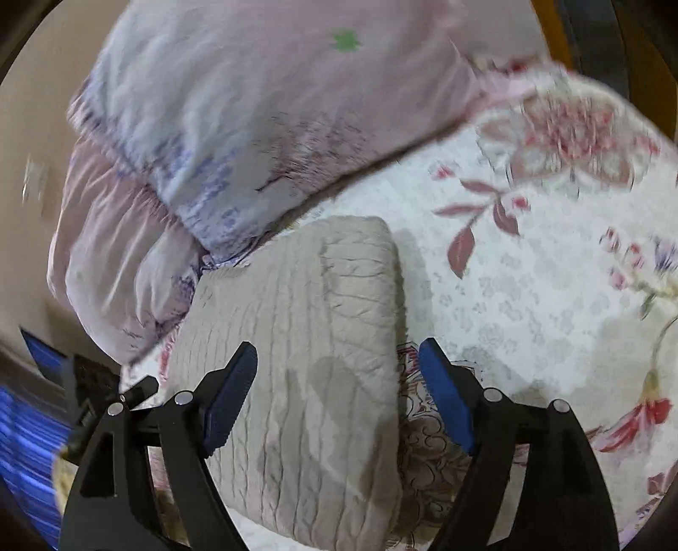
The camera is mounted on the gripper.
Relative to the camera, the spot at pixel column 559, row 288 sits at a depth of 4.2 inches.
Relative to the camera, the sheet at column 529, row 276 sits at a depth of 4.8 inches.
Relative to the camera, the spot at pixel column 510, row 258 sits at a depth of 5.3 inches.
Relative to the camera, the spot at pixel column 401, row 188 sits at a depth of 8.6 inches.
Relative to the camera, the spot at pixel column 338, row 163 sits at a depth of 9.5 inches.
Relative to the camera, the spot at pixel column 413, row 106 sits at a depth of 7.6 inches.
